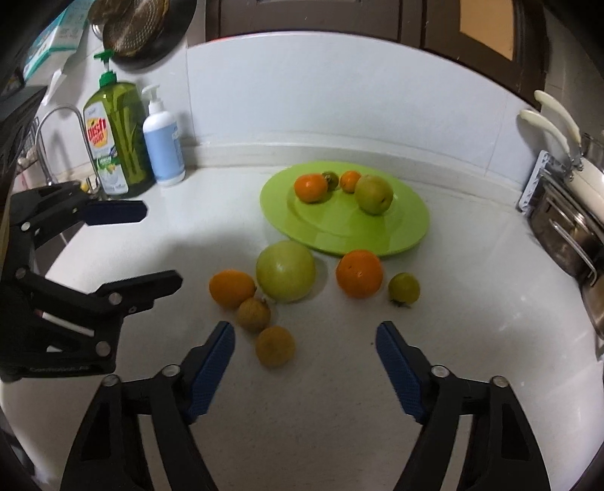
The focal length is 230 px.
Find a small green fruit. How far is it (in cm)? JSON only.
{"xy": [403, 287], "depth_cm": 18.8}
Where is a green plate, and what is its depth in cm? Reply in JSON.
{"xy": [377, 233], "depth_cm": 25.8}
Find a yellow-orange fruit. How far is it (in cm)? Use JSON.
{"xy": [231, 289], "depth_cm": 17.7}
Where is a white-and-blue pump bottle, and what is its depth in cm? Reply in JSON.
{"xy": [163, 147], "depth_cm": 29.8}
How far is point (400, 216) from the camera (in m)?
0.281
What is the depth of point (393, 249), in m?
0.224
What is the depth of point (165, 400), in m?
0.052
